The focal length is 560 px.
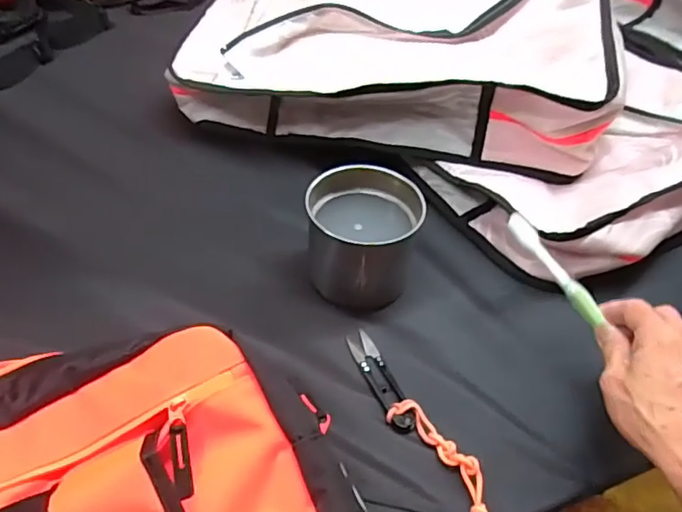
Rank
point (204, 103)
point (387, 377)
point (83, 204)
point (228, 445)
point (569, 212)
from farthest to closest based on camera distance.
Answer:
1. point (204, 103)
2. point (83, 204)
3. point (569, 212)
4. point (387, 377)
5. point (228, 445)

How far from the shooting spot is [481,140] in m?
0.61

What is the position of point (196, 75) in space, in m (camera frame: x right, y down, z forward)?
(-0.164, -0.204, 0.633)

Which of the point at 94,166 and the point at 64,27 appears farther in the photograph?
the point at 64,27

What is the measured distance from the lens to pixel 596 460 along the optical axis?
1.375 feet

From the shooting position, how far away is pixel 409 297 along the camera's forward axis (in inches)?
21.54

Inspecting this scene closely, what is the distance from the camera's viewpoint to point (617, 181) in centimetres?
58.2

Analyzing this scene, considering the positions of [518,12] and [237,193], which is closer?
[237,193]

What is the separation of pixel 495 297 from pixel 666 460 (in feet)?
0.74

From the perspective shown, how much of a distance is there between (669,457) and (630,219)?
0.812 ft

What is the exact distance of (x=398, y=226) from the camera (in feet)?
1.65

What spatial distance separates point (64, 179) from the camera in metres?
0.62

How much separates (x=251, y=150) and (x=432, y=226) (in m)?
0.24

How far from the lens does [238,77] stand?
0.62m

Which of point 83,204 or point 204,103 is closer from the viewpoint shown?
point 83,204

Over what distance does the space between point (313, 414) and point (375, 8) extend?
1.738 ft

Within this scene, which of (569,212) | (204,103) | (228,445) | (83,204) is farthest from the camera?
(204,103)

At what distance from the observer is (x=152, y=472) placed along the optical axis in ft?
1.13

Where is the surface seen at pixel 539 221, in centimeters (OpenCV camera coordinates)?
(18.6, -3.2, 52.1)

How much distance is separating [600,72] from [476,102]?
126 mm

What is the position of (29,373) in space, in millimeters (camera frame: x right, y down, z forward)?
(-231, 88, 411)

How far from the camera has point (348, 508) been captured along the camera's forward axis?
0.36 m

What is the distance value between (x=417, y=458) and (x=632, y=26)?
0.68m
